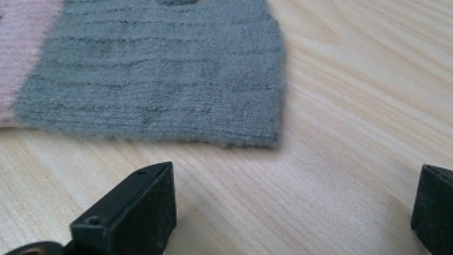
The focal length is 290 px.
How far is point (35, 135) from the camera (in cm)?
12.0
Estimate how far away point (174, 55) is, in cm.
12.8
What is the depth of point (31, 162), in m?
0.114
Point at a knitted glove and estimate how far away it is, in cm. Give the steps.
Position in the image: (157, 69)
Edges: (40, 61), (282, 71)
Span in the image = sqrt((282 - 40)^2 + (71 - 61)^2) = 242 px
Real span ≈ 10.2 cm
Distance = focal length * real span / span in the image = 290 * 10.2 / 242 = 12.2 cm
